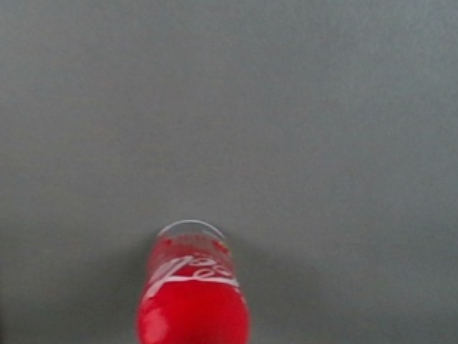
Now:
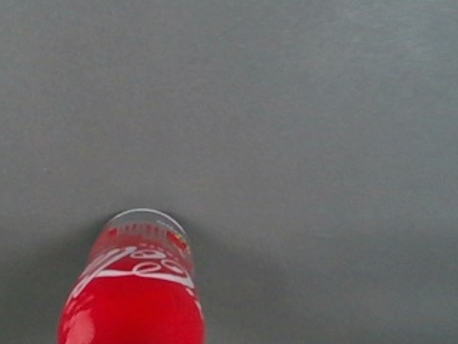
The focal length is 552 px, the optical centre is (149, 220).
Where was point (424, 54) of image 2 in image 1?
[440, 78]
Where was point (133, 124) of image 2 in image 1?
[183, 150]
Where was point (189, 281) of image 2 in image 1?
[235, 282]
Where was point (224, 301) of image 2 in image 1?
[267, 300]
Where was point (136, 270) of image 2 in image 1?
[196, 275]
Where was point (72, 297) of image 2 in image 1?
[147, 298]
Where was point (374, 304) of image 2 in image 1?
[402, 300]
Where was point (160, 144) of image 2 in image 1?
[207, 167]
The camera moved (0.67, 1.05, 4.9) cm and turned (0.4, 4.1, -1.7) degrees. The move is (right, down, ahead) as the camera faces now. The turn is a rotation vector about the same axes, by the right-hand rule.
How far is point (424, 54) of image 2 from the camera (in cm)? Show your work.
In image 1: (440, 78)
Lens distortion: small
Corrected for the turn = (440, 78) rotated by (-0.4, -4.1, 1.7) degrees = (395, 95)
Disparity in y = 95 − 54 = 41 px
Pixels from centre = 95 − 220 = -125 px
Depth = (focal length × move down − pixels from centre × move ahead) / disparity = (552 × 1.05 − (-125) × 4.9) / 41 = (579.6 − (-612.5)) / 41 = 1192.1 / 41 = 29.1 cm
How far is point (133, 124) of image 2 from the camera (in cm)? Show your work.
In image 1: (183, 150)
Lens distortion: small
Corrected for the turn = (183, 150) rotated by (-0.4, -4.1, 1.7) degrees = (145, 154)
Disparity in y = 154 − 124 = 30 px
Pixels from centre = 154 − 220 = -66 px
Depth = (focal length × move down − pixels from centre × move ahead) / disparity = (552 × 1.05 − (-66) × 4.9) / 30 = (579.6 − (-323.4)) / 30 = 903 / 30 = 30.1 cm
